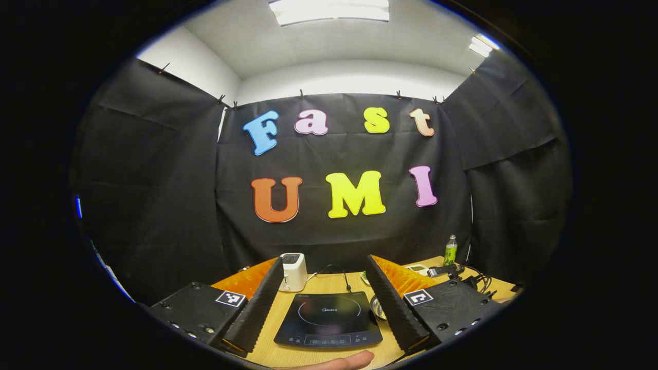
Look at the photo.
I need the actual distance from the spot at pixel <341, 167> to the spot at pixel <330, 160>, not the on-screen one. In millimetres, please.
about 85 millimetres
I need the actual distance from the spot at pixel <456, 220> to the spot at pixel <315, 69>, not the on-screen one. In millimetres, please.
about 2821 millimetres
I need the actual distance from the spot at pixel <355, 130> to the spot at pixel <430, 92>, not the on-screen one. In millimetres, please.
about 1442 millimetres
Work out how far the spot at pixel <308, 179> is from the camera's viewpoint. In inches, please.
about 39.6 inches
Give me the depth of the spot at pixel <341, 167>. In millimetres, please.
about 1026 millimetres
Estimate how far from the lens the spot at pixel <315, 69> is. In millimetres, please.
about 1957 millimetres
